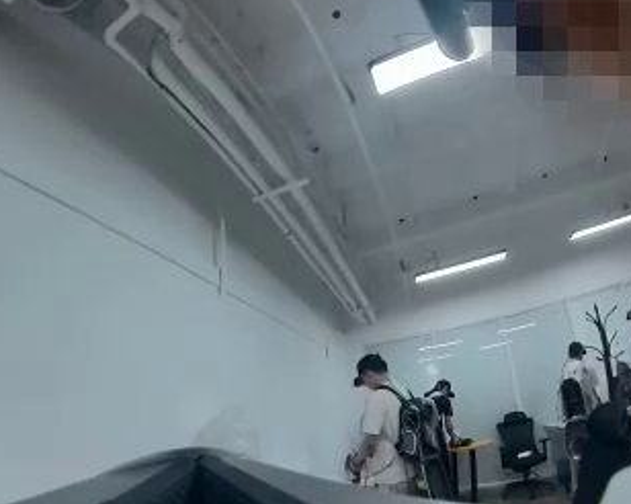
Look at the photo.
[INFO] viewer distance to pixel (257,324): 2.33 m
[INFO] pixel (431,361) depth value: 5.05 m
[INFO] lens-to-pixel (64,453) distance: 0.63 m
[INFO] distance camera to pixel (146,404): 1.05 m
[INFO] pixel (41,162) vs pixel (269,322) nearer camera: Pixel (41,162)
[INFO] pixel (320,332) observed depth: 4.02 m
